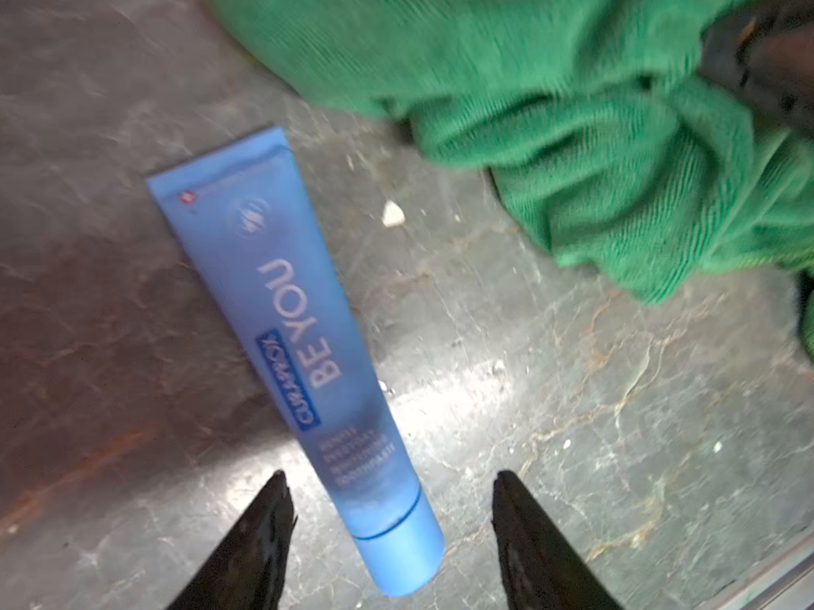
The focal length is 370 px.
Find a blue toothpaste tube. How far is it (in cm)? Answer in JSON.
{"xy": [235, 204], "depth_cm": 12.0}
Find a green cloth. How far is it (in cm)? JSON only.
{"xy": [531, 54], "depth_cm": 10.5}
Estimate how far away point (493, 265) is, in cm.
16.0
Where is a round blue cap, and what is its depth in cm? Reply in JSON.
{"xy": [402, 553], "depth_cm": 12.2}
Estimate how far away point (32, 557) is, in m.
0.12
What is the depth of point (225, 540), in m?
0.07
